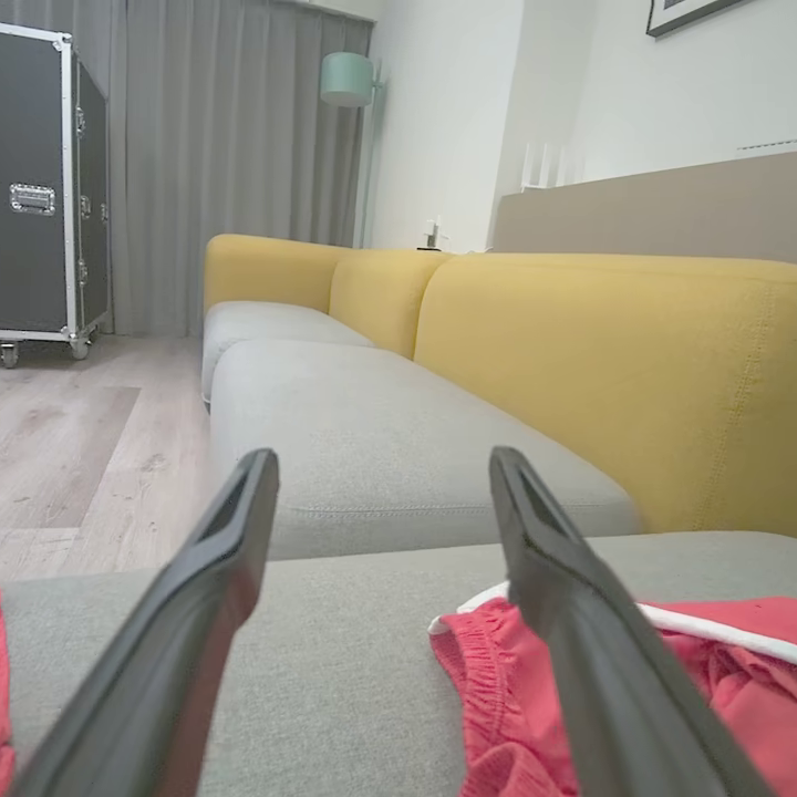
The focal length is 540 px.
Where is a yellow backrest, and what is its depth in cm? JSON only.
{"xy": [692, 366], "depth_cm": 75.0}
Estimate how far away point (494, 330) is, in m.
1.26
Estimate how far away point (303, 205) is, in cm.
344.0
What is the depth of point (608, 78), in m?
1.72
